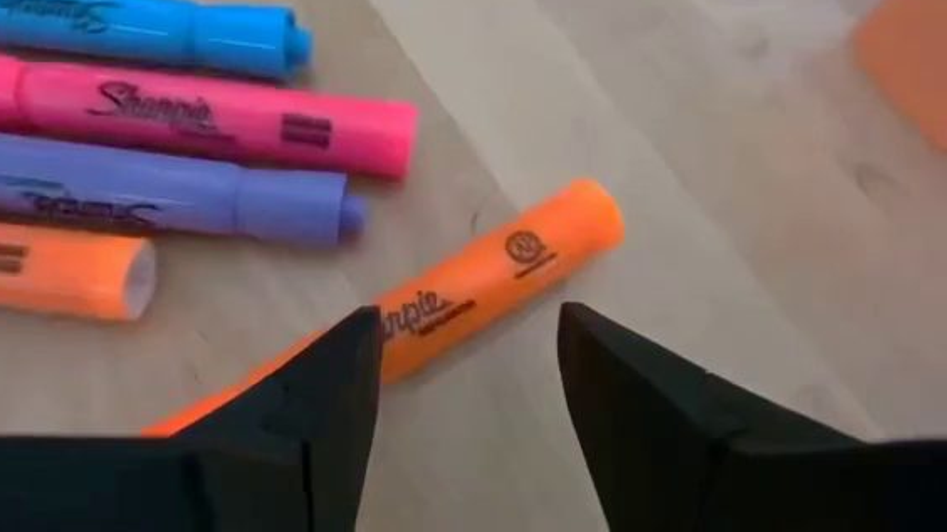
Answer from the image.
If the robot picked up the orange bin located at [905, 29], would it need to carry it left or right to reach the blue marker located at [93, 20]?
left
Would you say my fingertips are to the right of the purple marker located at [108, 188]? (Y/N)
Y
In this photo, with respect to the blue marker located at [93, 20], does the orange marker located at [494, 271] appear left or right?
right
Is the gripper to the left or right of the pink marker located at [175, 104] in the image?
right
